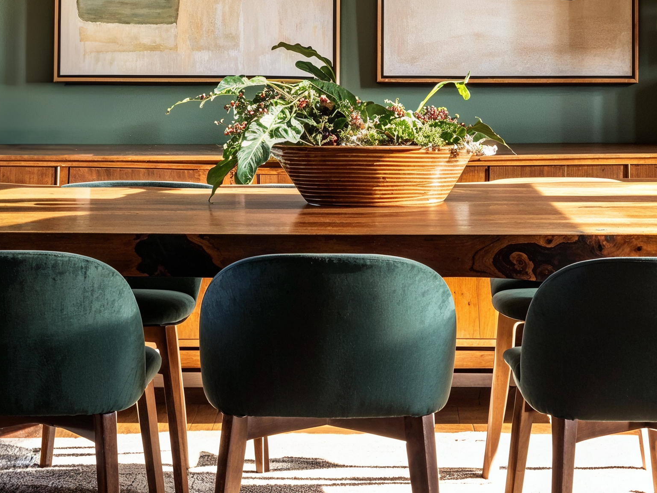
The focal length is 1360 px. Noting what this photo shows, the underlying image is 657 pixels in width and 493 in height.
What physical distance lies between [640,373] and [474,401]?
6.87ft

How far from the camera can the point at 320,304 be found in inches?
93.6

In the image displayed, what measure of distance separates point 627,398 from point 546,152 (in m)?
2.10

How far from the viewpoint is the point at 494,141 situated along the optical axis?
10.4 ft

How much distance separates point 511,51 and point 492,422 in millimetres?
1723

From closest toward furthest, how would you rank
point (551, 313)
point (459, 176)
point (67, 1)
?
point (551, 313)
point (459, 176)
point (67, 1)

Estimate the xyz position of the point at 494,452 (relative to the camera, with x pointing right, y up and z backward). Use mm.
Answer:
(436, -530, -3601)

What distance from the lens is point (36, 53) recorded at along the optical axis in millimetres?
4877

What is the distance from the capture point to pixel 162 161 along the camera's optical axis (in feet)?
14.3

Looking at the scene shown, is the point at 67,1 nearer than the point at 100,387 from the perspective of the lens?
No

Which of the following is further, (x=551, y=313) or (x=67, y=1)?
(x=67, y=1)

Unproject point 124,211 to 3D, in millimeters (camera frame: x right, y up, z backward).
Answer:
(-438, 79, -2937)

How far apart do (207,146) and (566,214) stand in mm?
2185

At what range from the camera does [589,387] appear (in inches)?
95.2

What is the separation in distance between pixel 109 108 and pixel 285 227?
94.9 inches

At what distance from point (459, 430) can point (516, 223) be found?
60.5 inches

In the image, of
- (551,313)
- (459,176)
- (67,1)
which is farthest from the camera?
(67,1)

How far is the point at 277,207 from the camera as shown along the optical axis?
3.01 meters

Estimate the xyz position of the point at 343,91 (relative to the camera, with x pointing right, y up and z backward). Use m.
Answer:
(0.03, 0.34, -2.97)

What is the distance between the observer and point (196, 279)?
3.71 meters

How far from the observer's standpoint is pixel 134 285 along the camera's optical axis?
3.66 m

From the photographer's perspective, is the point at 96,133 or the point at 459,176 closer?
the point at 459,176

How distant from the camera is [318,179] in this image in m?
2.95
